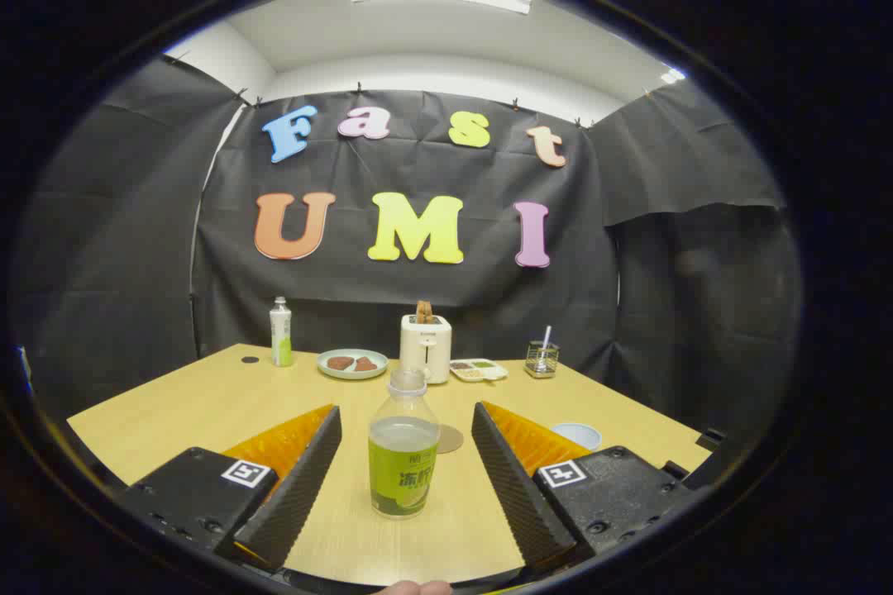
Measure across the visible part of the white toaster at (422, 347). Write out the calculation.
True size ~ 11.8 cm
Opposite edges: (400, 347), (450, 349)
Size in the image = sqrt((450 - 400)**2 + (349 - 347)**2) = 50 px
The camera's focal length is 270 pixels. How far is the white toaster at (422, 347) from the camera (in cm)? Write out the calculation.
Depth = focal length * true size / size in the image = 270 * 11.8 / 50 = 63.7 cm
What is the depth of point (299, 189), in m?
0.855
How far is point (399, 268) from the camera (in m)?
0.903
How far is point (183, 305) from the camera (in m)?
0.758
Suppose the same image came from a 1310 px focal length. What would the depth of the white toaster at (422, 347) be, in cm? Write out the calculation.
Depth = focal length * true size / size in the image = 1310 * 11.8 / 50 = 309.2 cm
